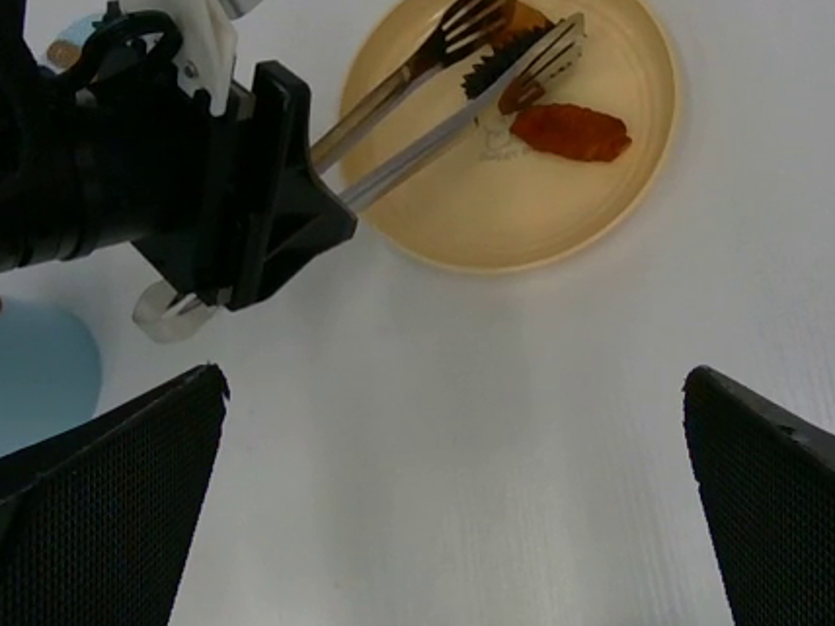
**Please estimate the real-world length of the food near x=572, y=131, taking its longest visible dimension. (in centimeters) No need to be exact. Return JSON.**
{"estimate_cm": 6}

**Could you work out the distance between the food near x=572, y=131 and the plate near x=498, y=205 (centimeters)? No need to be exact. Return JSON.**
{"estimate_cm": 6}

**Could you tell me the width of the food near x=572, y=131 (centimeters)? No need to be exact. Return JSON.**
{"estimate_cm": 3}

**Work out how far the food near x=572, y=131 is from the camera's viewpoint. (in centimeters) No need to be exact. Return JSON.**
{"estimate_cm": 43}

